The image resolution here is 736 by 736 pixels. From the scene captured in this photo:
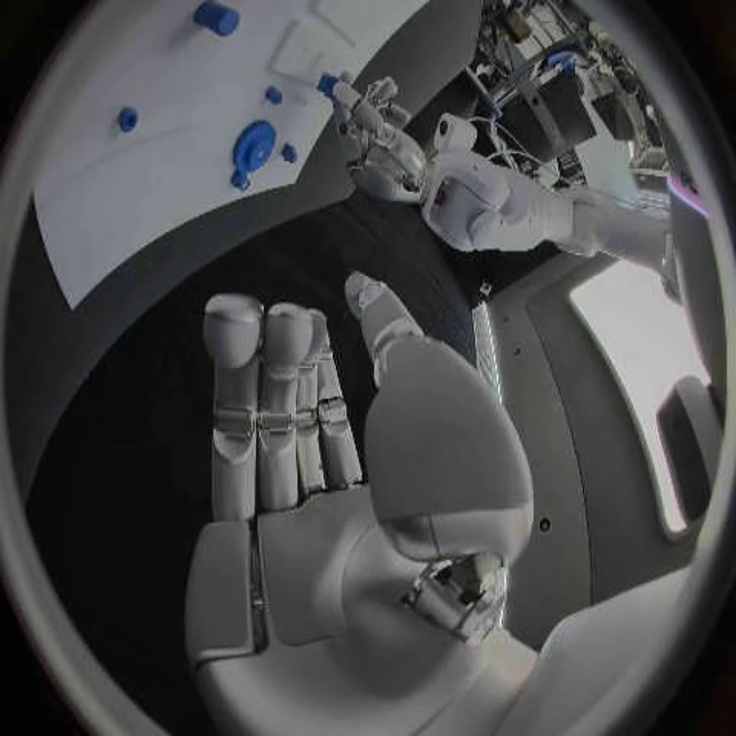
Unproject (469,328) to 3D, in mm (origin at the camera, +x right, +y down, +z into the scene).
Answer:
(1283, -357, 2236)

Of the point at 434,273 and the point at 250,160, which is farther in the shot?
the point at 434,273

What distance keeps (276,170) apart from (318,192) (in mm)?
238

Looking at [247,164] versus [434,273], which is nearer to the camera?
[247,164]

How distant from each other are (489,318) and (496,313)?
89 millimetres

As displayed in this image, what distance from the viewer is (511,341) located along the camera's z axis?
1.753m

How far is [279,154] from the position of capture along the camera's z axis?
23.0cm

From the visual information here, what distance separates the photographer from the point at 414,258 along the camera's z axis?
67.03 inches

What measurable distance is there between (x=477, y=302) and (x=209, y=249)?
2.956m

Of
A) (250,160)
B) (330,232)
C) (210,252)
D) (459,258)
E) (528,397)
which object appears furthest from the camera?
(459,258)

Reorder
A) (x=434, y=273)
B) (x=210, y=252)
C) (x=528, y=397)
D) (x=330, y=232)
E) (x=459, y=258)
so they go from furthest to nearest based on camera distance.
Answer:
(x=459, y=258), (x=434, y=273), (x=528, y=397), (x=330, y=232), (x=210, y=252)

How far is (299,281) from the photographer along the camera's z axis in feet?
2.717

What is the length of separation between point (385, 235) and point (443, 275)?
1024 millimetres

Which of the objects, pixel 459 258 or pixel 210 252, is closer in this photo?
pixel 210 252

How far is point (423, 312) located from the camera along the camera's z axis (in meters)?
1.504

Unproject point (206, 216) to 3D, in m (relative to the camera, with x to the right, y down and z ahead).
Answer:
(-0.214, -0.165, 0.208)

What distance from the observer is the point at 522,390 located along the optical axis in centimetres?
141.0

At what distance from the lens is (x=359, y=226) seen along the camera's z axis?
1243 mm

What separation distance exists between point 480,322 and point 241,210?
261.2cm

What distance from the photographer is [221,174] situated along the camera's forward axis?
17.1 centimetres

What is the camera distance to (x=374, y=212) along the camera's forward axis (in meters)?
1.449

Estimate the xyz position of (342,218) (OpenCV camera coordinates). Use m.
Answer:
(-0.116, -0.728, 1.144)

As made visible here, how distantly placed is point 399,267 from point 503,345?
4.222 ft
